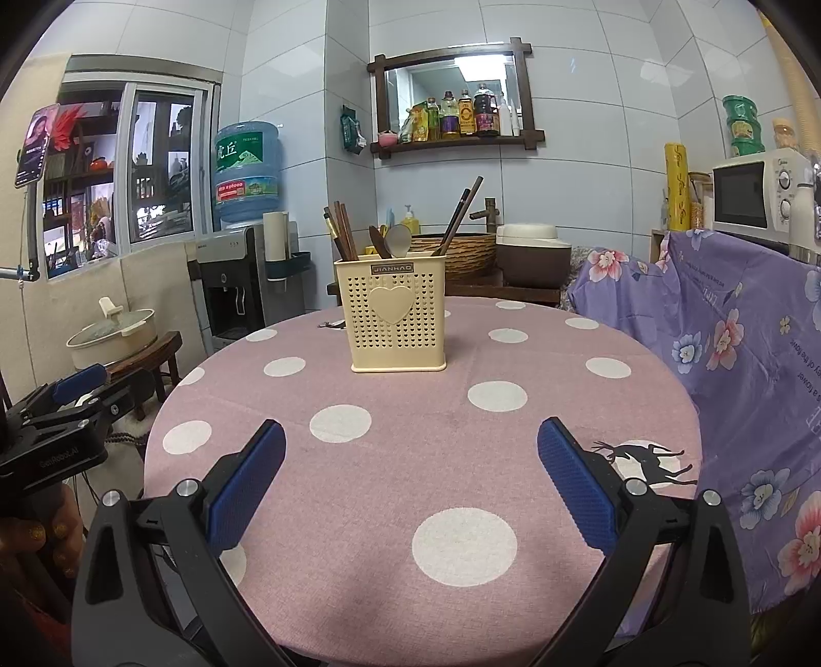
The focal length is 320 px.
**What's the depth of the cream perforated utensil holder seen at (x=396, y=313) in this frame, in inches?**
About 16.1 in

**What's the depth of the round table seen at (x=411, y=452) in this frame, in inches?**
About 11.0 in

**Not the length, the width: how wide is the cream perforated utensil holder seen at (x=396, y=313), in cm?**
About 13.2 cm

